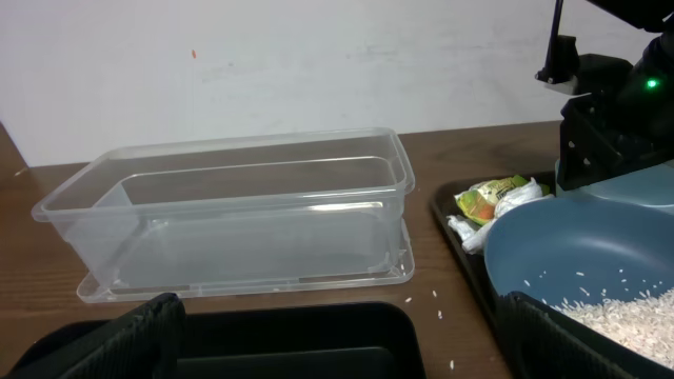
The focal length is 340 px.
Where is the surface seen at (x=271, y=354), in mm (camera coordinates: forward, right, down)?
(265, -53, 128)

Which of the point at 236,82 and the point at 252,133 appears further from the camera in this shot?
the point at 252,133

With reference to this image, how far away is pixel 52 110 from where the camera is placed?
56.2 cm

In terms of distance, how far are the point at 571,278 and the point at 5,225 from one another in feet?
2.211

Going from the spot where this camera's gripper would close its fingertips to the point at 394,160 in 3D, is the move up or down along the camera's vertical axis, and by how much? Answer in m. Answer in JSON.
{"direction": "up", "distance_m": 0.062}

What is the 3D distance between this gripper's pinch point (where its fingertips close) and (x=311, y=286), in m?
0.231

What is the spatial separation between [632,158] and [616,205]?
8.4 cm

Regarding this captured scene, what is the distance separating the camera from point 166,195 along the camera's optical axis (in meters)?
0.396

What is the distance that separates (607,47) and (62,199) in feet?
2.552

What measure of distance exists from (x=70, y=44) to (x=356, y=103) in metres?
0.451

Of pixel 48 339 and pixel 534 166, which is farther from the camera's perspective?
pixel 534 166

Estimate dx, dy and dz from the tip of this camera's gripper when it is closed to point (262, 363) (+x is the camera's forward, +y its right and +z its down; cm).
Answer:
(16.4, -5.7, 9.8)

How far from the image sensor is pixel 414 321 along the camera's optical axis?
28.2 centimetres

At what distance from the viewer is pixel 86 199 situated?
0.324 m

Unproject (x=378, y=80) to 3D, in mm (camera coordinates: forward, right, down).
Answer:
(568, 65, -183)

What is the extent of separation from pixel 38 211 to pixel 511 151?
57.8cm

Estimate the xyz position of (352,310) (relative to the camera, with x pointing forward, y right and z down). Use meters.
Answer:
(0.256, 0.010, 0.090)

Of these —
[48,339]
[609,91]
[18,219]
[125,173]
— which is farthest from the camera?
[18,219]

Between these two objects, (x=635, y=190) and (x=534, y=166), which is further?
(x=534, y=166)

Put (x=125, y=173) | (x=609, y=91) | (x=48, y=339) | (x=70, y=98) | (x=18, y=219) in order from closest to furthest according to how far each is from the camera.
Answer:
(x=48, y=339) → (x=609, y=91) → (x=125, y=173) → (x=18, y=219) → (x=70, y=98)

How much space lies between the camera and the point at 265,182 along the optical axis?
393 millimetres

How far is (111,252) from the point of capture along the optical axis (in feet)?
1.001

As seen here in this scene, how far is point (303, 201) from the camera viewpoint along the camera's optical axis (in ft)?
0.882

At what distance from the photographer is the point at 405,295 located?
1.002 feet

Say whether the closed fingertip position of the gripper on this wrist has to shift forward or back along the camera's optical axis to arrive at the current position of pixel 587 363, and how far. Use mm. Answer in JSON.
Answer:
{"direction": "back", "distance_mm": 35}

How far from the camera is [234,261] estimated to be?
31.3cm
